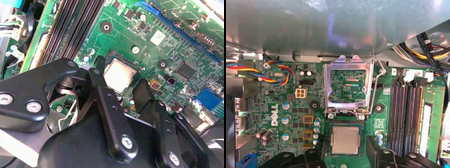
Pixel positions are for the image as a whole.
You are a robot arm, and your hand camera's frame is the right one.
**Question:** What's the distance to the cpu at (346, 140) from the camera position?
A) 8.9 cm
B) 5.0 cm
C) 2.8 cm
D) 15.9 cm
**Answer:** D) 15.9 cm

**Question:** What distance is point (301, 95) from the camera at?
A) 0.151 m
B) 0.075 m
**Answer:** A) 0.151 m

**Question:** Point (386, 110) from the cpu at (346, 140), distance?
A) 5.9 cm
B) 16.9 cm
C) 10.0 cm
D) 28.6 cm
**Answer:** A) 5.9 cm

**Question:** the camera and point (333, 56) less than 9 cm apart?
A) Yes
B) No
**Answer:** B) No

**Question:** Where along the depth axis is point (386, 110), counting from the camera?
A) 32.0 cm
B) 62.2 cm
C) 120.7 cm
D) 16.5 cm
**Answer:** D) 16.5 cm

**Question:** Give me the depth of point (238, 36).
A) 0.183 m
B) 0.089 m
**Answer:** B) 0.089 m

